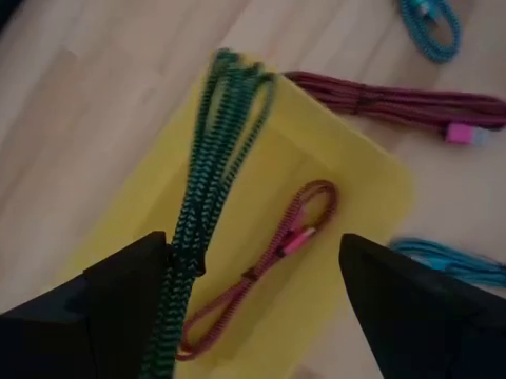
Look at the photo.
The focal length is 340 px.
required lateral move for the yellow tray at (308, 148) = Right.
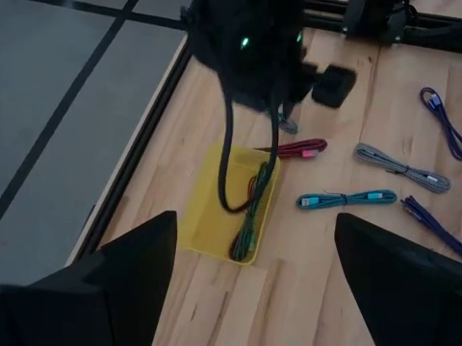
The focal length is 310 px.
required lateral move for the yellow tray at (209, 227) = Left.
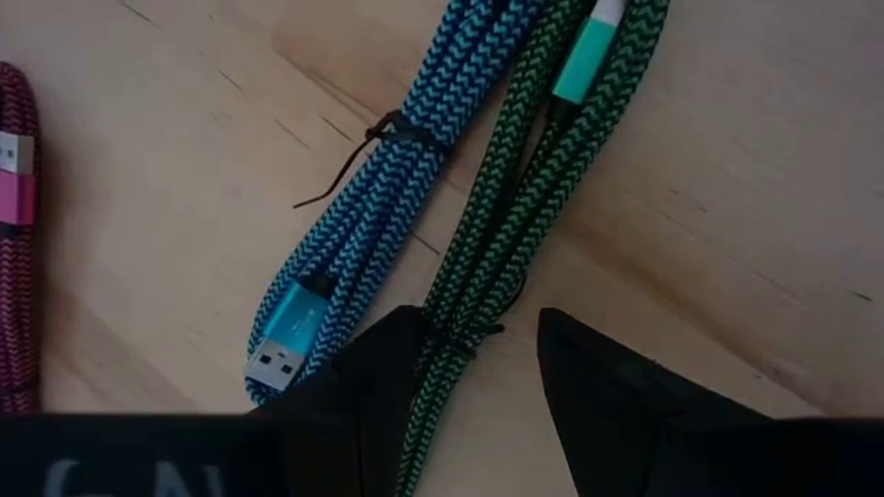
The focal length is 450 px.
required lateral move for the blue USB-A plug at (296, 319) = Left.
